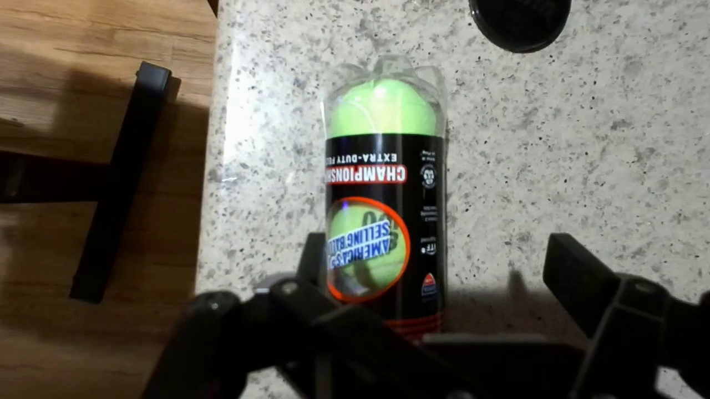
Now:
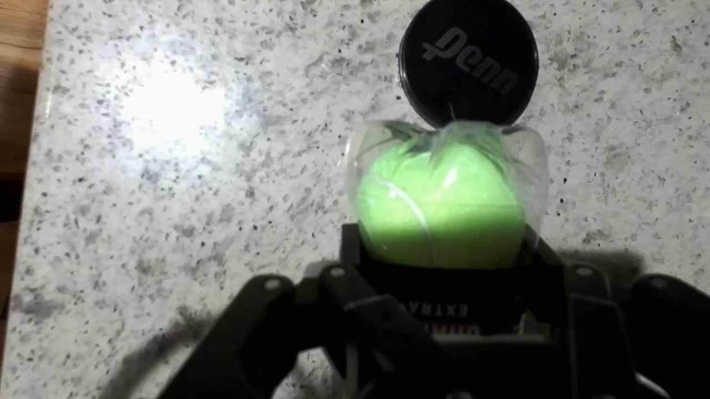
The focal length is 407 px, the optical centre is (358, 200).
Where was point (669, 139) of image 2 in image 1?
[672, 50]
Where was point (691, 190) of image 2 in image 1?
[691, 89]
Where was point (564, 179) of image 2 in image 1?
[594, 82]
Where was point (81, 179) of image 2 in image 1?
[253, 87]
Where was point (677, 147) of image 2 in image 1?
[678, 56]
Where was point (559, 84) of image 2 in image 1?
[587, 11]
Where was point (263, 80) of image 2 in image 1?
[373, 14]
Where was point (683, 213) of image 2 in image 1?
[685, 106]
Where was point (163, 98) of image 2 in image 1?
[305, 28]
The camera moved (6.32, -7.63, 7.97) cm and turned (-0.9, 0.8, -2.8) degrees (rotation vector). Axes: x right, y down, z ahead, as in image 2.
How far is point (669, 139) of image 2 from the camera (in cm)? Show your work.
Match in image 1: (672, 50)
Lens distortion: small
With the camera's turn undone = (672, 50) rotated by (0.9, -0.8, 2.8) degrees = (672, 60)
Parallax in y = 60 - 139 = -79 px
Pixels from centre = 60 - 200 = -140 px
Depth = (focal length * move down - pixels from centre * move ahead) / parallax = (407 * (-7.63) - (-140) * 7.97) / (-79) = (-3105.41 - (-1115.8)) / (-79) = -1989.61 / (-79) = 25.2 cm
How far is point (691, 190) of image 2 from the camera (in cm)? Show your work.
Match in image 1: (691, 89)
Lens distortion: small
With the camera's turn undone = (691, 89) rotated by (0.9, -0.8, 2.8) degrees = (688, 100)
Parallax in y = 100 - 190 = -90 px
Pixels from centre = 100 - 200 = -100 px
Depth = (focal length * move down - pixels from centre * move ahead) / parallax = (407 * (-7.63) - (-100) * 7.97) / (-90) = (-3105.41 - (-797)) / (-90) = -2308.41 / (-90) = 25.6 cm
